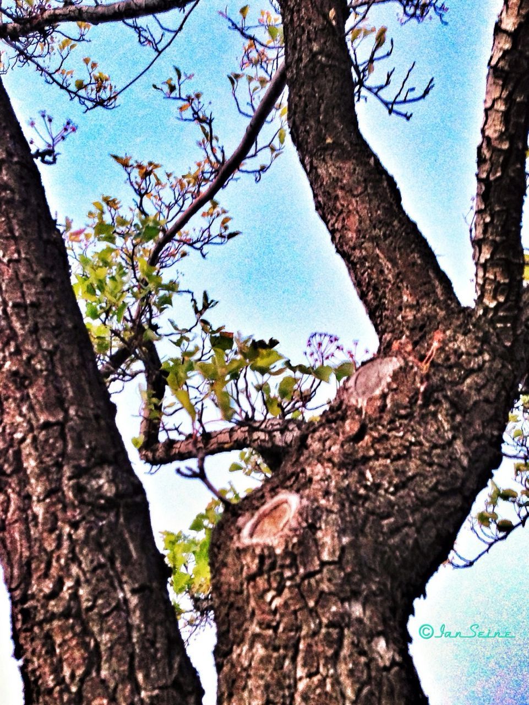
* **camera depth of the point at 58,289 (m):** 1.29
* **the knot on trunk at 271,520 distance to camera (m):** 1.20
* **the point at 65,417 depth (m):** 1.20
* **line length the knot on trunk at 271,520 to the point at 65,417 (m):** 0.29
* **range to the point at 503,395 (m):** 1.30
